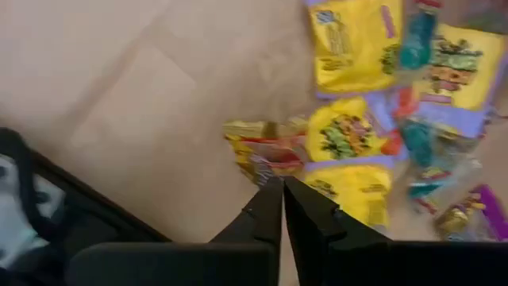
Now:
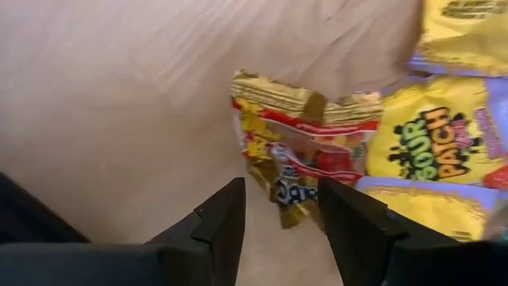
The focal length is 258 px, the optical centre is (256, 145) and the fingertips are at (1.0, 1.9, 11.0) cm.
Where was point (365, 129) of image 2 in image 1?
[299, 136]
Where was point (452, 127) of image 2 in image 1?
[351, 124]
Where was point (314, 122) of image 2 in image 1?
[272, 138]
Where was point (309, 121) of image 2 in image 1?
[269, 138]
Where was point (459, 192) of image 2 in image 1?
[370, 162]
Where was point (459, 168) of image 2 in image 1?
[364, 146]
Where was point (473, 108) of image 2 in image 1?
[361, 112]
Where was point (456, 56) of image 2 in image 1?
[340, 87]
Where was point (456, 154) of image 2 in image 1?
[359, 138]
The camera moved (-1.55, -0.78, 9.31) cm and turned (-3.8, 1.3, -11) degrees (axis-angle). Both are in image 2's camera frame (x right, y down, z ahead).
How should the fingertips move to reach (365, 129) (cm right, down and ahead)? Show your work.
In image 1: (299, 136)
Lens distortion: small
Without the rotation = (299, 136) rotated by (3.8, -1.3, 11) degrees = (296, 127)
Disparity in x = 296 − 365 = -69 px
Pixels from centre = 296 − 256 = 40 px
Depth = (focal length × move right − pixels from centre × move ahead) ÷ disparity = (258 × (-1.55) − 40 × 9.31) ÷ (-69) = (-399.9 − 372.4) ÷ (-69) = -772.3 ÷ (-69) = 11.2 cm
Right of the camera = (x − centre x) × depth ÷ focal length = (365 − 256) × 11.2 ÷ 258 = 4.7 cm
Down from the camera = (y − centre y) × depth ÷ focal length = (129 − 145) × 11.2 ÷ 258 = -0.7 cm
Offset = (right, down, depth) − fingertips = (4.7, -0.7, 11.2) − (1.0, 1.9, 11.0) = (3.7, -2.6, 0.2) cm
If I closed now, would that point be between the fingertips? no
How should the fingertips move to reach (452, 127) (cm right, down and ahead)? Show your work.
In image 1: (351, 124)
Lens distortion: small
Without the rotation = (351, 124) rotated by (3.8, -1.3, 11) degrees = (349, 125)
Disparity in x = 349 − 452 = -103 px
Pixels from centre = 349 − 256 = 93 px
Depth = (focal length × move right − pixels from centre × move ahead) ÷ disparity = (258 × (-1.55) − 93 × 9.31) ÷ (-103) = (-399.9 − 865.83) ÷ (-103) = -1265.73 ÷ (-103) = 12.3 cm
Right of the camera ≈ 9.5 cm
Down from the camera ≈ -0.9 cm
Offset = (right, down, depth) − fingertips = (9.5, -0.9, 12.3) − (1.0, 1.9, 11.0) = (8.5, -2.8, 1.3) cm
If I closed now, would that point be between the fingertips? no
